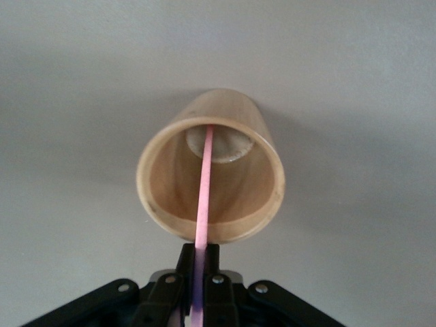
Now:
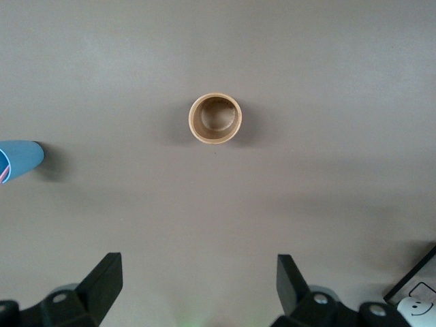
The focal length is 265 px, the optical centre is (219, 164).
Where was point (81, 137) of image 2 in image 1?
out of view
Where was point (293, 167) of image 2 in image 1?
[330, 231]
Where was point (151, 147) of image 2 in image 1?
[73, 149]
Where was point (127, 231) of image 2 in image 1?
[29, 273]
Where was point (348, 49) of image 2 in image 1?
out of view
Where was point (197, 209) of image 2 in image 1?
[150, 263]
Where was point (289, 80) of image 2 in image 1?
[374, 68]
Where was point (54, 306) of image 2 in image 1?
on the gripper
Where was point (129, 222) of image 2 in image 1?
[32, 260]
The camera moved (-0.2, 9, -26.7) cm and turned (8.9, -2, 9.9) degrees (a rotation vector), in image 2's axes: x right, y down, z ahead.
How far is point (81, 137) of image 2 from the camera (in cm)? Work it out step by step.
Same point in image 1: out of view, so can't triangulate
Depth ≈ 55.5 cm
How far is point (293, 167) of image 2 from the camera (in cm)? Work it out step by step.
Same point in image 1: (330, 231)
Lens distortion: small
Corrected for the turn = (330, 231) rotated by (-8.9, 2, -9.9) degrees = (361, 255)
Parallax in y = 255 − 167 = 88 px
Pixels from centre = 255 − 164 = 91 px
Depth = (focal length × move down − pixels from centre × move ahead) / parallax = (265 × 9 − 91 × (-26.7)) / 88 = (2385 − (-2429.7)) / 88 = 4814.7 / 88 = 54.7 cm
